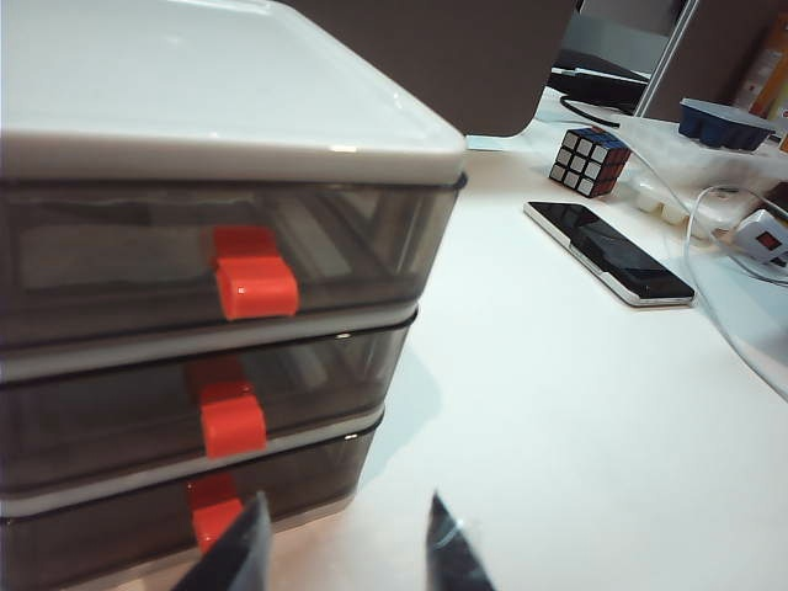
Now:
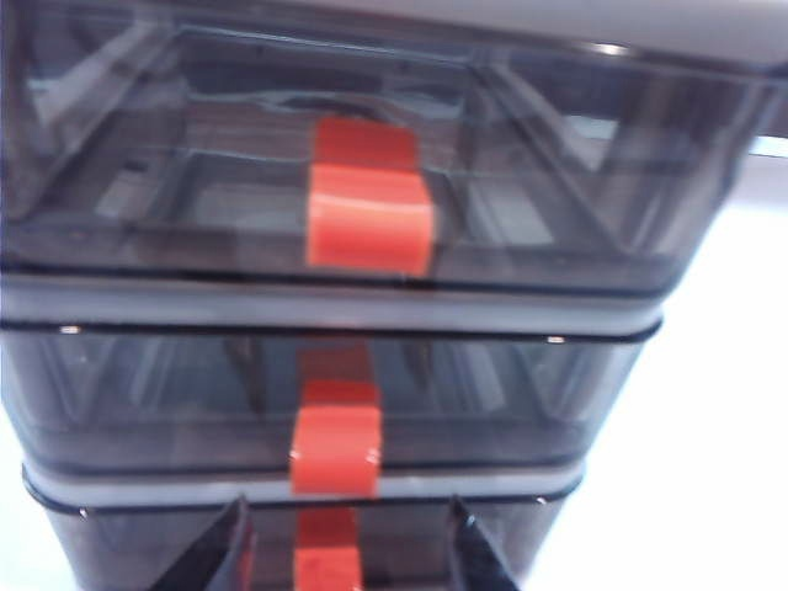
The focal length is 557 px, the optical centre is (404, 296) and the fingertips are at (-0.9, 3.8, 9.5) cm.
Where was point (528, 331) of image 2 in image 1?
[342, 331]
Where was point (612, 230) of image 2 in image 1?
[384, 260]
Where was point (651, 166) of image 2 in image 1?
[402, 219]
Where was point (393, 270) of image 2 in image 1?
[279, 313]
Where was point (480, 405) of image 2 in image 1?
[306, 384]
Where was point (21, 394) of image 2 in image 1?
out of view
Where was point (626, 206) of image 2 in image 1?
[390, 244]
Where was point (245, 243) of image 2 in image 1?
[165, 306]
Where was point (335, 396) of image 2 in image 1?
[225, 393]
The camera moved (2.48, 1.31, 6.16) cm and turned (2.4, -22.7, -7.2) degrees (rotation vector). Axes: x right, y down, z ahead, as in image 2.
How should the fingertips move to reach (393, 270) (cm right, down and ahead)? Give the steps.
Match in image 1: (279, 313)
Lens distortion: small
Corrected for the turn = (279, 313) rotated by (-2.4, 22.7, 7.2) degrees = (500, 335)
Disparity in x = 500 − 393 = 107 px
Pixels from centre = 500 − 404 = 96 px
Depth = (focal length × move right − pixels from centre × move ahead) ÷ disparity = (557 × 2.48 − 96 × 6.16) ÷ 107 = (1381.36 − 591.36) ÷ 107 = 790 ÷ 107 = 7.4 cm
Right of the camera = (x − centre x) × depth ÷ focal length = (393 − 404) × 7.4 ÷ 557 = -0.1 cm
Down from the camera = (y − centre y) × depth ÷ focal length = (270 − 296) × 7.4 ÷ 557 = -0.3 cm
Offset = (right, down, depth) − fingertips = (-0.1, -0.3, 7.4) − (-0.9, 3.8, 9.5) = (0.8, -4.1, -2.1) cm
Is that point where the fingertips would close? no
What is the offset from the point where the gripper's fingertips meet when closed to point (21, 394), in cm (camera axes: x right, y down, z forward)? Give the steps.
Match in image 1: out of view, so can't triangulate
Depth ≈ 10.6 cm
Right of the camera = (x − centre x) × depth ÷ focal length = (21 − 404) × 10.6 ÷ 557 = -7.3 cm
Down from the camera = (y − centre y) × depth ÷ focal length = (394 − 296) × 10.6 ÷ 557 = 1.9 cm
Offset = (right, down, depth) − fingertips = (-7.3, 1.9, 10.6) − (-0.9, 3.8, 9.5) = (-6.4, -1.9, 1.1) cm
Is that point where the fingertips would close? no
